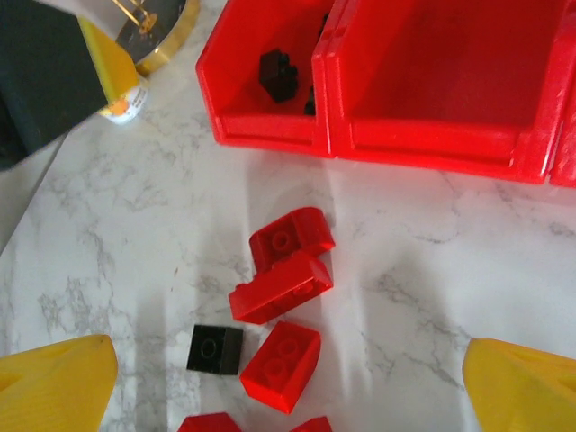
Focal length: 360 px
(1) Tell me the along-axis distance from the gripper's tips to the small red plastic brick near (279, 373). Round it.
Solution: 0.08 metres
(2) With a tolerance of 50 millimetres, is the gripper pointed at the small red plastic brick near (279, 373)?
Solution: nope
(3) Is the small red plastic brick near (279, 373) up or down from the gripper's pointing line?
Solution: down
